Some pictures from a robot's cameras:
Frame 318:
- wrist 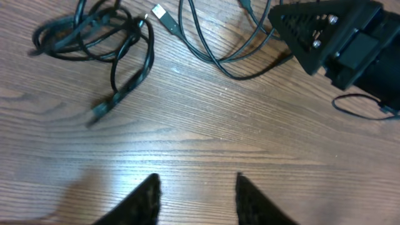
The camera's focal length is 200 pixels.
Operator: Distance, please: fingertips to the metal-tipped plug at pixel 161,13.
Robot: Distance from the fingertips to the metal-tipped plug at pixel 161,13: 8.8 inches.
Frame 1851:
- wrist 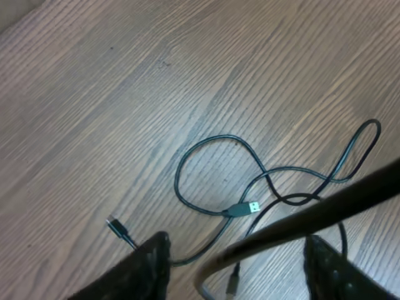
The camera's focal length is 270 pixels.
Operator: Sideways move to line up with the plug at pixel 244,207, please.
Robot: Measured left/right from the fingertips, the plug at pixel 244,207 sits 0.2 inches right.
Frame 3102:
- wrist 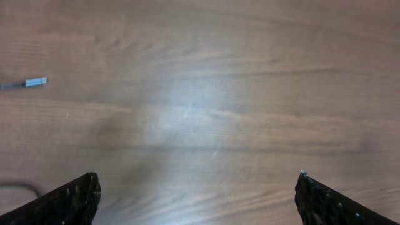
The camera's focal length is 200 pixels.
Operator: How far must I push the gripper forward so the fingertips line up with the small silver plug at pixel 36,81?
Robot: Counting only the direction the gripper points, the small silver plug at pixel 36,81 is ahead of the jaw tips by 9.9 inches.
